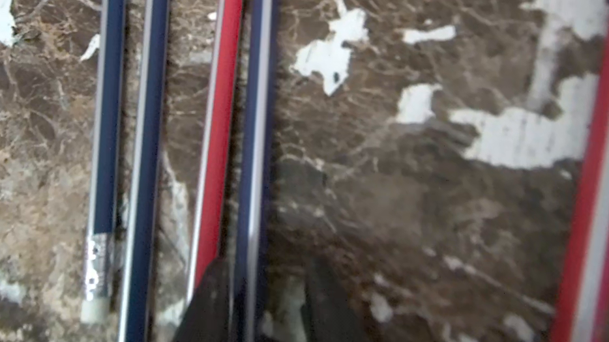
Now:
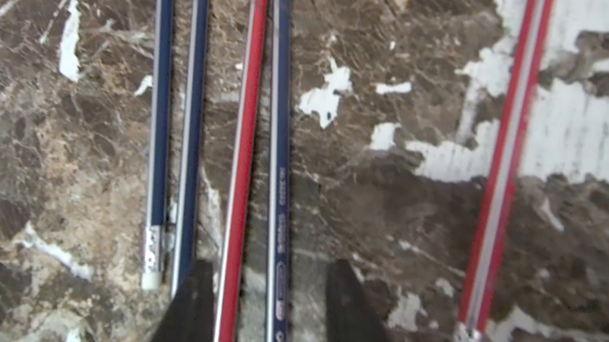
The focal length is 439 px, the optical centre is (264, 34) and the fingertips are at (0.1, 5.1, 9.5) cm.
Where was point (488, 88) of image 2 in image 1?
[575, 28]
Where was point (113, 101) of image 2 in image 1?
[54, 69]
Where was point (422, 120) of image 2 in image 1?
[474, 78]
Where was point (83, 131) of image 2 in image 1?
[17, 108]
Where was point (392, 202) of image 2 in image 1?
[431, 199]
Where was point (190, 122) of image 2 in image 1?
[147, 91]
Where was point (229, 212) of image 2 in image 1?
[198, 213]
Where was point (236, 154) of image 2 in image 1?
[207, 132]
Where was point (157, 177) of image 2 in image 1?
[103, 166]
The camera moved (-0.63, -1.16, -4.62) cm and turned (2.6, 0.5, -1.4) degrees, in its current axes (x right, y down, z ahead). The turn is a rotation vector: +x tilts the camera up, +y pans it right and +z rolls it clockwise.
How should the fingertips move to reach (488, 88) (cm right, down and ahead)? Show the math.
Same point in image 1: (575, 28)
Lens distortion: small
Without the rotation = (575, 28) rotated by (-2.6, -0.5, 1.4) degrees = (569, 55)
Shift in x = 569 - 488 = 81 px
Pixels from centre = 569 - 264 = 305 px
Depth = (focal length * move right - pixels from centre * move ahead) / shift = (439 * (-0.63) - 305 * (-4.62)) / 81 = (-276.57 - (-1409.1)) / 81 = 1132.53 / 81 = 14.0 cm
Right of the camera = (x - centre x) * depth / focal length = (488 - 264) * 14.0 / 439 = 7.1 cm
Down from the camera = (y - centre y) * depth / focal length = (88 - 34) * 14.0 / 439 = 1.7 cm
From the fingertips = (right, down, depth) - fingertips = (7.1, 1.7, 14.0) - (0.1, 5.1, 9.5) = (7.0, -3.4, 4.5) cm
Between the fingers? no
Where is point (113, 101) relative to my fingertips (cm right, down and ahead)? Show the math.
Same point in image 1: (54, 69)
Lens distortion: small
Without the rotation = (54, 69) rotated by (-2.6, -0.5, 1.4) degrees = (47, 84)
Shift in x = 47 - 113 = -66 px
Pixels from centre = 47 - 264 = -217 px
Depth = (focal length * move right - pixels from centre * move ahead) / shift = (439 * (-0.63) - (-217) * (-4.62)) / (-66) = (-276.57 - 1002.54) / (-66) = -1279.11 / (-66) = 19.4 cm
Right of the camera ≈ -6.7 cm
Down from the camera ≈ 2.7 cm
From the fingertips = (right, down, depth) - fingertips = (-6.7, 2.7, 19.4) - (0.1, 5.1, 9.5) = (-6.8, -2.4, 9.9) cm
Between the fingers? no
